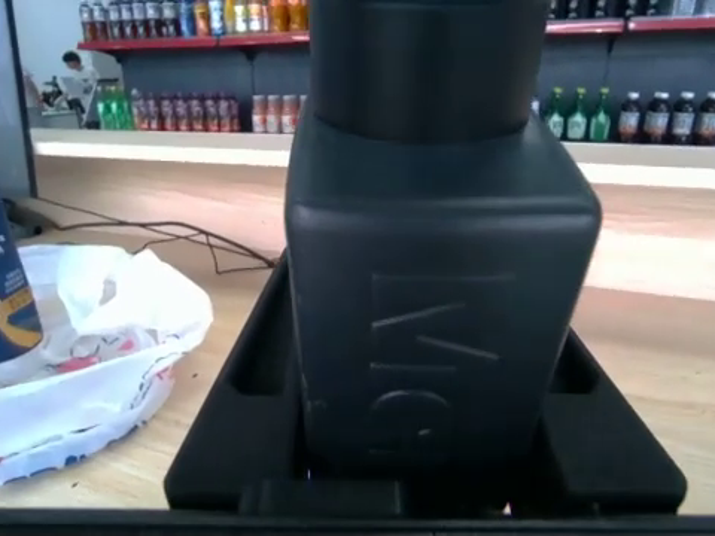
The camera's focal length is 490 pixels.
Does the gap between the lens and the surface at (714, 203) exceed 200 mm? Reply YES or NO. YES
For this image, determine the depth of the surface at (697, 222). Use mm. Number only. 484
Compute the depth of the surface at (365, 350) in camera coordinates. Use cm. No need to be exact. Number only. 6
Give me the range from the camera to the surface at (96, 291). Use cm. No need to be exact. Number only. 44
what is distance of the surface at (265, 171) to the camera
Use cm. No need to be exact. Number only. 68
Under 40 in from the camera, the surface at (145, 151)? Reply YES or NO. YES
